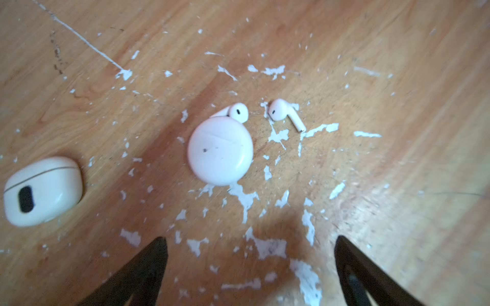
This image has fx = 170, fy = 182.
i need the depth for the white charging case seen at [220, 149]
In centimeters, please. 12.4 cm
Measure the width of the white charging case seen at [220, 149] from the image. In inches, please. 1.9 in
